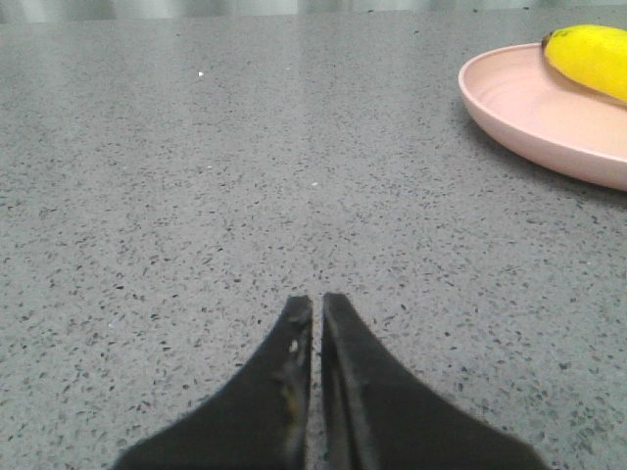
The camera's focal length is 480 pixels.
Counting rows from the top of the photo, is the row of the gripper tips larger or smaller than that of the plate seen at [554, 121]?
The row number is larger for the gripper tips.
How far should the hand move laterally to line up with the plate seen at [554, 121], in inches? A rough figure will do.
6 in right or so.
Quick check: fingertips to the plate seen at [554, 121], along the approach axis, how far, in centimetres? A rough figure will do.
21 cm.
